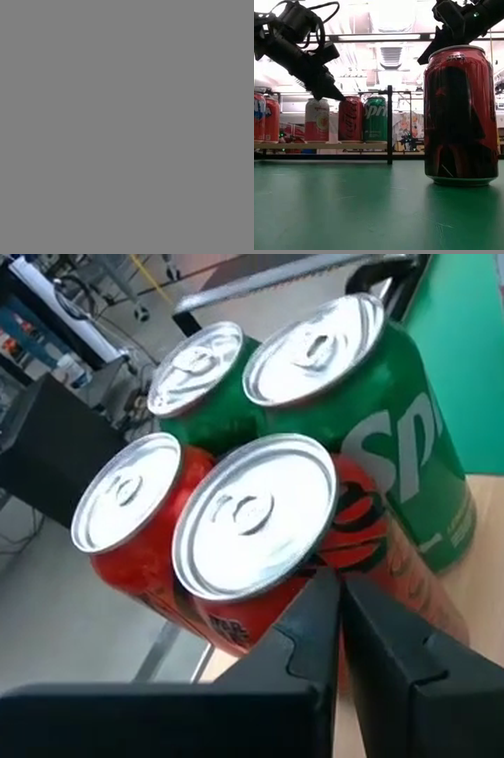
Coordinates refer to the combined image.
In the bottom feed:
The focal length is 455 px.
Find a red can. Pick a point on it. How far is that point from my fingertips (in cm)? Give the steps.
Where the fingertips would meet: pixel (340, 589), depth ≈ 11.0 cm
Red can: pixel (254, 513), depth ≈ 12.4 cm
Ahead = object depth - fingertip depth = 12.4 - 11.0 = 1.4 cm
Right of the fingertips ≈ -2.2 cm
Down from the fingertips ≈ -1.8 cm
Total distance = √(ahead² + right² + down²) = √(1.4² + (-2.2)² + (-1.8)²) = 3.2 cm
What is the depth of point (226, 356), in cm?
18.9
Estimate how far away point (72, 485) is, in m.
2.065
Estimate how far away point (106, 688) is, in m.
0.034
